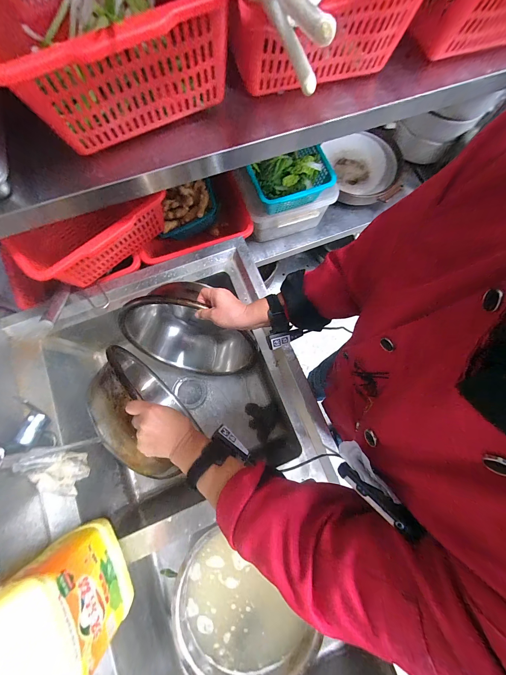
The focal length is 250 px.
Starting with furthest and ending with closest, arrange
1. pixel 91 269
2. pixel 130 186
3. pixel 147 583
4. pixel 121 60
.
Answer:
pixel 147 583
pixel 91 269
pixel 130 186
pixel 121 60

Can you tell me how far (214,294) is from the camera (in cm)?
47.2

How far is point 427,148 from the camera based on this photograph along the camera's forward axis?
3.024 ft

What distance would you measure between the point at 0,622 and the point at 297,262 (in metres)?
1.42

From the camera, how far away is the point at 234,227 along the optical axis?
3.022 ft

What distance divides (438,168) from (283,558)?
1375 mm

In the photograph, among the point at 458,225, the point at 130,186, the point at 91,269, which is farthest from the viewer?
the point at 91,269

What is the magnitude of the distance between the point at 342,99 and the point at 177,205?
495 millimetres

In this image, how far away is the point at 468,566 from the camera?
0.526ft

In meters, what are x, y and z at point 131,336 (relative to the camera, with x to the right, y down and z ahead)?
(-0.332, -0.003, 0.682)

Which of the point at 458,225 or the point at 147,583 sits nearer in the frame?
the point at 458,225

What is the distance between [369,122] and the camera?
51.0 centimetres

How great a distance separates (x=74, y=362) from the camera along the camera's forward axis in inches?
29.65

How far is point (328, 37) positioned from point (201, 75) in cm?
25.2

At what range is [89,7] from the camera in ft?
1.54

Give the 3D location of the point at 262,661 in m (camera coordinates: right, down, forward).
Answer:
(0.025, 0.831, 0.640)

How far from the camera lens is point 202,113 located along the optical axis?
18.29 inches

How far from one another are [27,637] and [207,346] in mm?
613

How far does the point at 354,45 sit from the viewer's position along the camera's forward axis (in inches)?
16.47

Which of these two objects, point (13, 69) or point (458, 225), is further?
point (13, 69)

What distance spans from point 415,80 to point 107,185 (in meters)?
0.65

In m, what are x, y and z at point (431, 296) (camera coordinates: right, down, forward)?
(0.152, -0.035, 0.212)

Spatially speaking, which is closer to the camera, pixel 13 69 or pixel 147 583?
pixel 13 69
